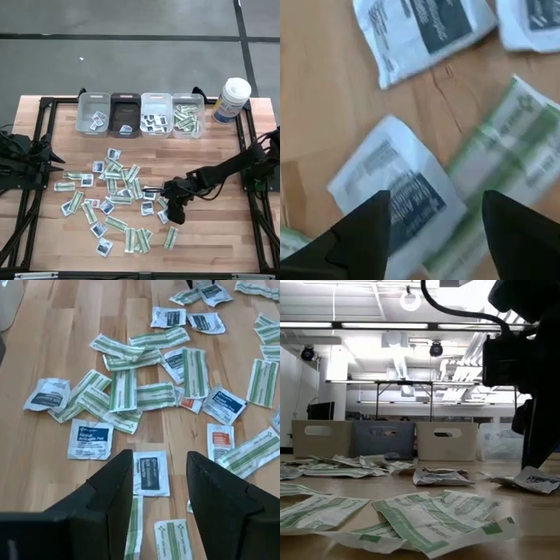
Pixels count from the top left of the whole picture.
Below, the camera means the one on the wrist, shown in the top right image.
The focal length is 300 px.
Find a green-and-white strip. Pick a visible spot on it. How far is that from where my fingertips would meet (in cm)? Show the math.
Where the fingertips would meet: pixel (441, 201), depth ~ 10.9 cm
Green-and-white strip: pixel (508, 172), depth ~ 11.1 cm
Ahead = object depth - fingertip depth = 11.1 - 10.9 = 0.2 cm
Right of the fingertips ~ 2.5 cm
Down from the fingertips ~ -1.0 cm
Straight-line distance = sqrt(ahead**2 + right**2 + down**2) = sqrt(0.2**2 + 2.5**2 + (-1.0)**2) = 2.7 cm
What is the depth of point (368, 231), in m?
0.073
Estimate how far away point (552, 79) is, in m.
0.109
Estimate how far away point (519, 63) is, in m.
0.113
